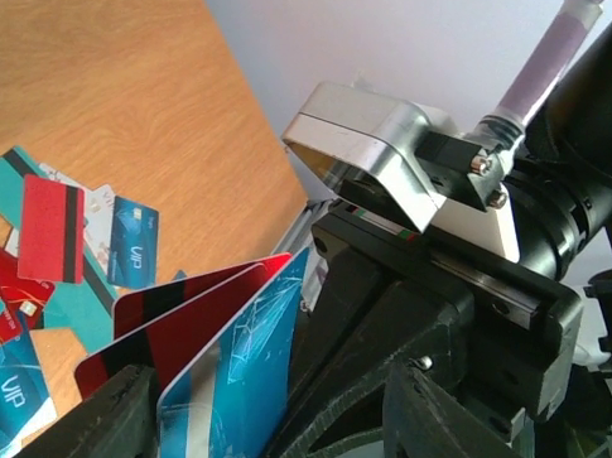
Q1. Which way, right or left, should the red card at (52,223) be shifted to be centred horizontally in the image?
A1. Right.

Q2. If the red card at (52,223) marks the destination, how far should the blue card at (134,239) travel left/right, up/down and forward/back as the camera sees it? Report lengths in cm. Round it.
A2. Left 5 centimeters, up 2 centimeters, back 7 centimeters.

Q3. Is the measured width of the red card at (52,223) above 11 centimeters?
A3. No.

